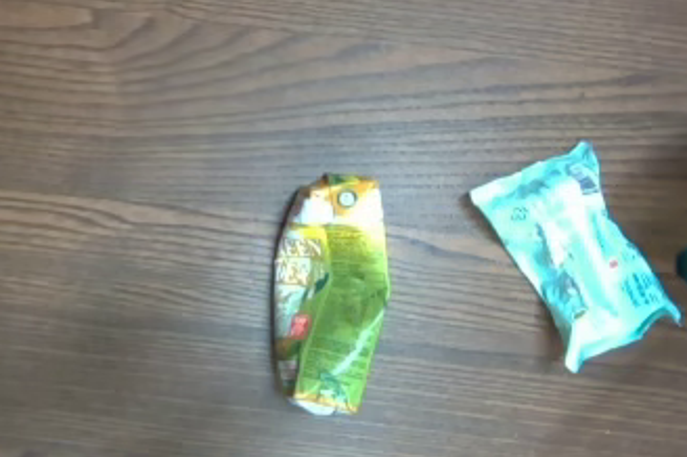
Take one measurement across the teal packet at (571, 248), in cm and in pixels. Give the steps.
Actual span ≈ 12.6 cm
Edges: (528, 167), (623, 344)
Span in pixels = √((623 − 528)² + (344 − 167)²) = 201 px
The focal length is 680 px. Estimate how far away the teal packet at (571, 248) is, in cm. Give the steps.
Distance = focal length × actual span ÷ span in pixels = 680 × 12.6 ÷ 201 = 42.6 cm
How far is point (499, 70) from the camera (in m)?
0.45
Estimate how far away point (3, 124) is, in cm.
43.6
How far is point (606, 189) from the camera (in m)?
0.44
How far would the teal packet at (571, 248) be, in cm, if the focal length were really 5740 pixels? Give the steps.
Distance = focal length × actual span ÷ span in pixels = 5740 × 12.6 ÷ 201 = 359.8 cm
